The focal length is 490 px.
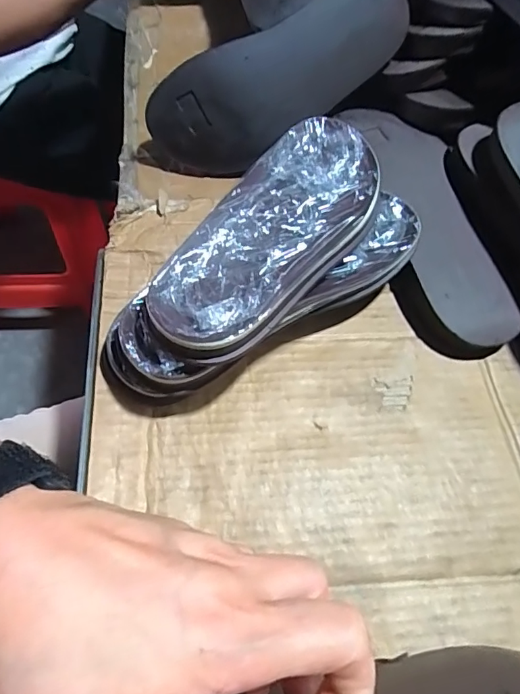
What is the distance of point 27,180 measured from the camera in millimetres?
783

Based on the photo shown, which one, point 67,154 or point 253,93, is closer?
point 253,93

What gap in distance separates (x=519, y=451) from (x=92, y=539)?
0.254 m

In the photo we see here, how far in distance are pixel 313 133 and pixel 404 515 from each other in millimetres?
254

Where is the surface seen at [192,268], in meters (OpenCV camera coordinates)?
(-0.038, -0.044, 0.270)

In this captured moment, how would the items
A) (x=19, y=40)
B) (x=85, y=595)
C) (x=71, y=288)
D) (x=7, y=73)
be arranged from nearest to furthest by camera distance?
(x=85, y=595)
(x=19, y=40)
(x=7, y=73)
(x=71, y=288)

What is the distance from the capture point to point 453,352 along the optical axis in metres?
0.339

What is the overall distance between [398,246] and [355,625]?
220 mm

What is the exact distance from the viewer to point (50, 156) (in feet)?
2.281

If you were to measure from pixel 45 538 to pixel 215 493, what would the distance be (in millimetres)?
129

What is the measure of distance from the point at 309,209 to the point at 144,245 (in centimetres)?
12.1

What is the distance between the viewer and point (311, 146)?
0.336m

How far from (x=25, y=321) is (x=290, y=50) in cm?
105.3

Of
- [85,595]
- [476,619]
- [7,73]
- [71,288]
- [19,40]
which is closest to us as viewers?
[85,595]

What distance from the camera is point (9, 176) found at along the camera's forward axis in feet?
2.537

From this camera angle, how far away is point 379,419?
311 millimetres

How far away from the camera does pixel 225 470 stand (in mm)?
286

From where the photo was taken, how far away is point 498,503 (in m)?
0.292

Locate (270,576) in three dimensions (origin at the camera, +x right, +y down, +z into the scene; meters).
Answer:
(0.003, 0.084, 0.191)

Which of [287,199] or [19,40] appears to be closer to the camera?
[287,199]

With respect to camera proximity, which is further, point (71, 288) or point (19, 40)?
point (71, 288)

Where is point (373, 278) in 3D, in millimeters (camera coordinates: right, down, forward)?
(71, -45, 313)

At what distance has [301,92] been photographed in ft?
1.166
